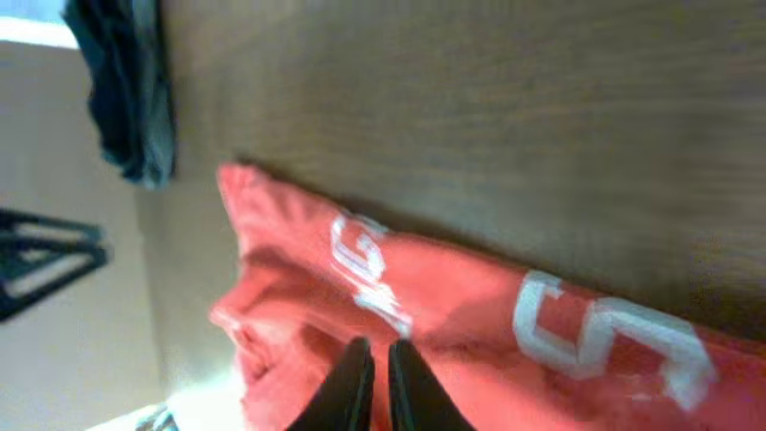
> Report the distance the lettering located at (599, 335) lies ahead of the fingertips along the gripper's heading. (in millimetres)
17 millimetres.
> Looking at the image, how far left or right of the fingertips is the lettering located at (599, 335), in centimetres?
Right by 6.4 centimetres.
